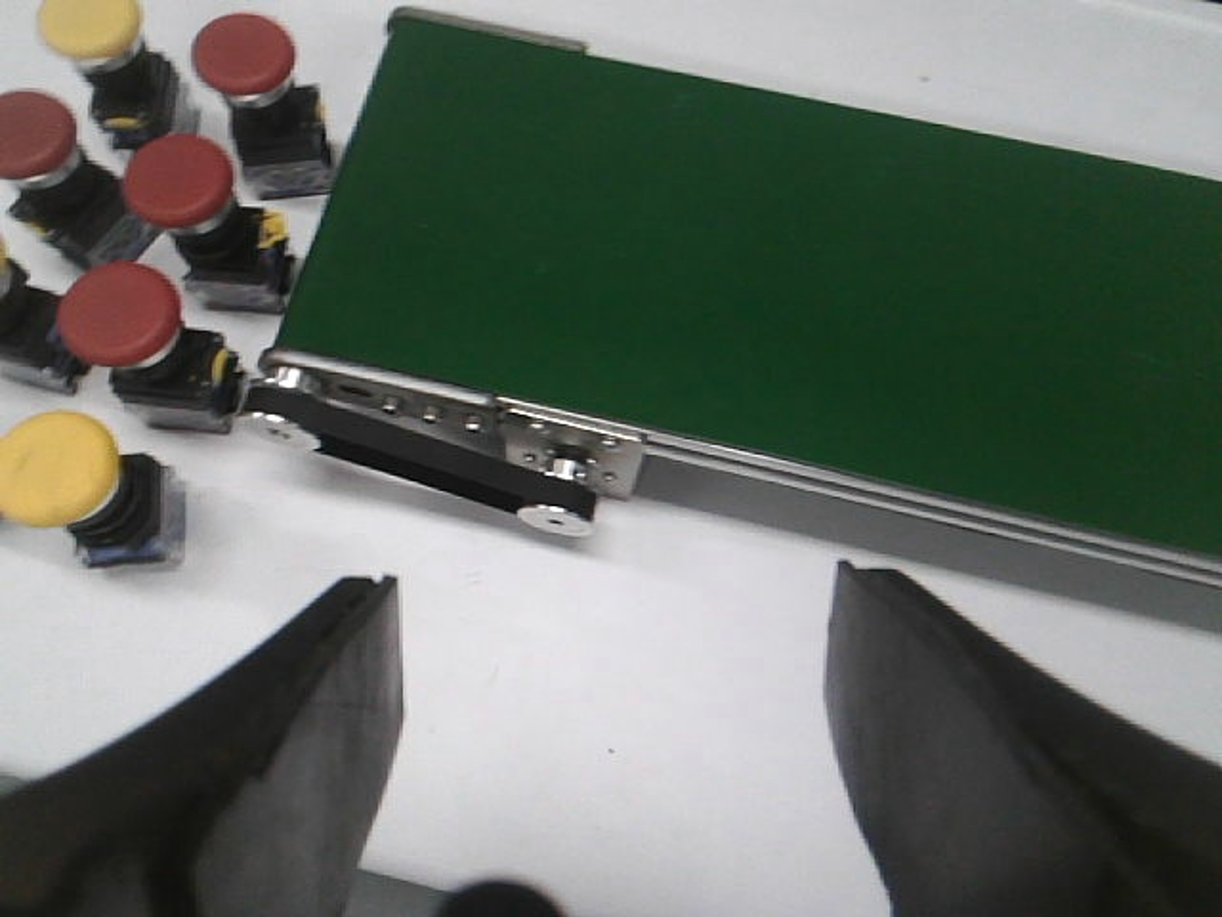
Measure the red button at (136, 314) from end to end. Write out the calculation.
Physical size ~ 3.8 cm
Opposite edges: (58, 314), (180, 314)
Size in the image = 180 - 58 = 122 px
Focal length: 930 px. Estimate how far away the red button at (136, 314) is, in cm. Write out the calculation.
Distance = focal length * physical size / size in the image = 930 * 3.8 / 122 = 29.0 cm
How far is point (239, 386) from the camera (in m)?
0.375
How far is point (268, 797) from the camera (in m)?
0.079
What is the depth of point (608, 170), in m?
0.347
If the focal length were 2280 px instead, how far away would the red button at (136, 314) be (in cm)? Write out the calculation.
Distance = focal length * physical size / size in the image = 2280 * 3.8 / 122 = 71.0 cm
